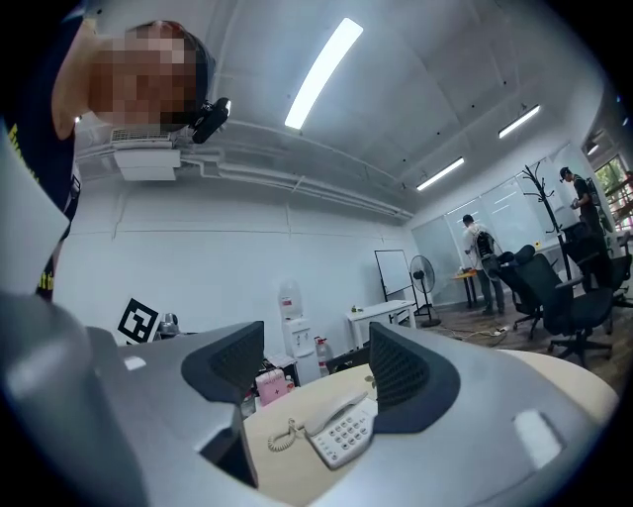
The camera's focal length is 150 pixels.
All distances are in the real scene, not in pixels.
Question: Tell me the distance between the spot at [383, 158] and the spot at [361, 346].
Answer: About 378 cm.

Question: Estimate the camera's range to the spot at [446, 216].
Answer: About 324 cm.

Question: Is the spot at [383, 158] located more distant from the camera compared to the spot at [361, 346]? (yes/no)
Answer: Yes.

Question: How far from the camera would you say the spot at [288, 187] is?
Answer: About 217 cm.

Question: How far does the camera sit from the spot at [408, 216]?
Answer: About 396 cm.

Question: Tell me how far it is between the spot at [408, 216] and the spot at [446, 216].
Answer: About 107 cm.

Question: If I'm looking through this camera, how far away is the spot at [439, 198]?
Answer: About 336 cm.

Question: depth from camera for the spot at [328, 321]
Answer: About 218 cm.

